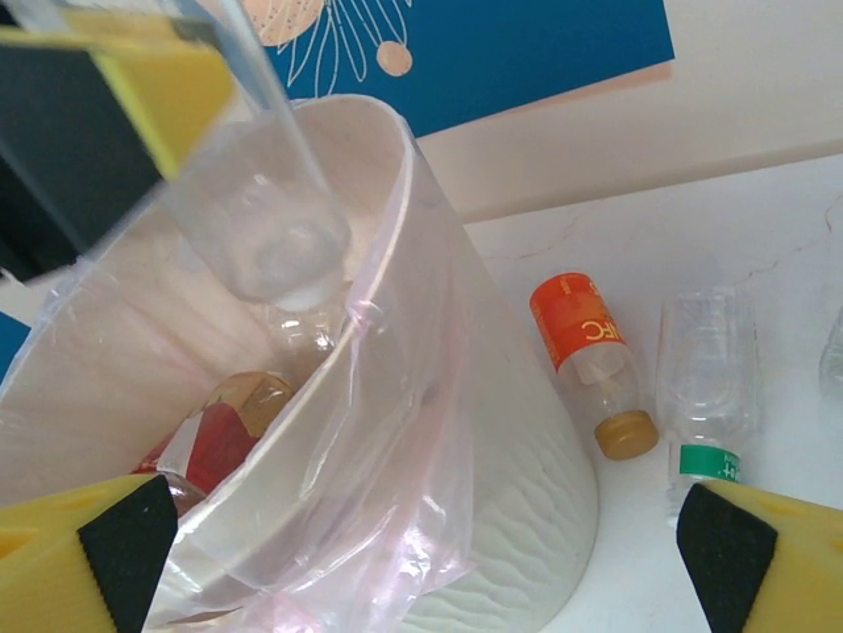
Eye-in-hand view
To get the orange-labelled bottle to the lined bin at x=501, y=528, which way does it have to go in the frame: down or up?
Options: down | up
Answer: down
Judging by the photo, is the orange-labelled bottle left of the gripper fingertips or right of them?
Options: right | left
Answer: right
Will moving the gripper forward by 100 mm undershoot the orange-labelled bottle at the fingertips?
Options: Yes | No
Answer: Yes
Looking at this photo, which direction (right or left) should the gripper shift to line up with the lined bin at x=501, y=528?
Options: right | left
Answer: right
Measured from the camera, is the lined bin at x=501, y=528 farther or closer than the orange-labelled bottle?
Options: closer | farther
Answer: closer
